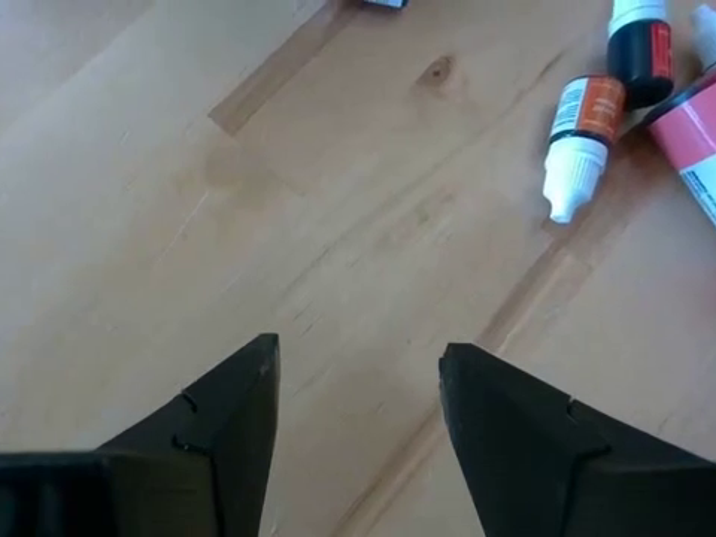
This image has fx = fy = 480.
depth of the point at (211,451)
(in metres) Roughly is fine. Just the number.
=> 0.06
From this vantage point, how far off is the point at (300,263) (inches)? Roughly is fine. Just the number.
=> 6
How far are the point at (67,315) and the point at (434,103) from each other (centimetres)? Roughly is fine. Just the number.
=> 14
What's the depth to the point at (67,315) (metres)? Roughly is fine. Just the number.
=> 0.14
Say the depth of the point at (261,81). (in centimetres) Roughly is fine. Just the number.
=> 17
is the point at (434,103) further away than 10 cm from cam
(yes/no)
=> Yes.
